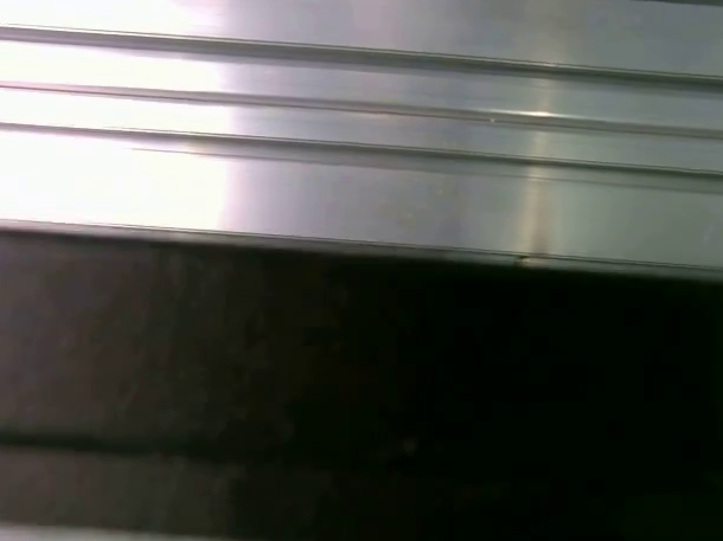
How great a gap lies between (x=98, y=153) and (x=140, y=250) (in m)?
0.05

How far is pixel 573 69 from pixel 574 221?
2.44 inches

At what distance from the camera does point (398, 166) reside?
19.6cm

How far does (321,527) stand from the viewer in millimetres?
158

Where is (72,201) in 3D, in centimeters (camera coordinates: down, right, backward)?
(-2.9, -12.0, -19.3)

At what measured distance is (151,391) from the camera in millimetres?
165

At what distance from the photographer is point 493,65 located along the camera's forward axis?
19.2cm

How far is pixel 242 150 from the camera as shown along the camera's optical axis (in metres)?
0.20

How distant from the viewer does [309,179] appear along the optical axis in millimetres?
197

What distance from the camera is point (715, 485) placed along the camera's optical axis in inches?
6.53

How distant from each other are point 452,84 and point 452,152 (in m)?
0.03

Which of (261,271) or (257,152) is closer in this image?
(261,271)

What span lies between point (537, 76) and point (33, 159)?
210mm

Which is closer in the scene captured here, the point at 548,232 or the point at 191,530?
the point at 191,530

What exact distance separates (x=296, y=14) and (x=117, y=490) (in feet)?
0.63

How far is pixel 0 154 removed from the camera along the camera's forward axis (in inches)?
7.49

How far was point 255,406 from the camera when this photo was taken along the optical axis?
0.17 meters

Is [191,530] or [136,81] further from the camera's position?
[136,81]

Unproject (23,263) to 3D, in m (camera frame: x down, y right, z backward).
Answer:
(-0.003, -0.131, -0.179)

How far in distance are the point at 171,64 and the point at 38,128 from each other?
61 mm

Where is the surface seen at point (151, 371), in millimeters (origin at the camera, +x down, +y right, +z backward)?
(36, -75, -166)
